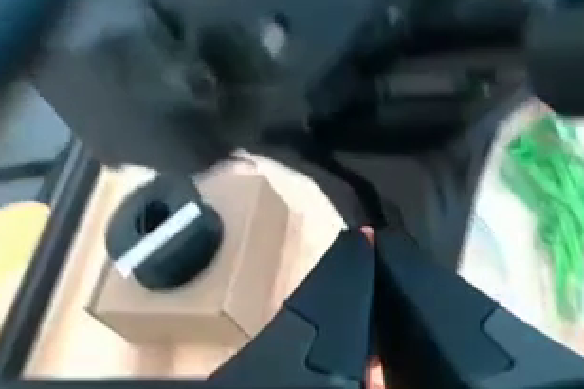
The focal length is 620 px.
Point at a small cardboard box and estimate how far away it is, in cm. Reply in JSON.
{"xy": [219, 310], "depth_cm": 36.6}
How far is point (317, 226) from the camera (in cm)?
44.4
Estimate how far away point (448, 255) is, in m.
0.177
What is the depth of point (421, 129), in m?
0.149
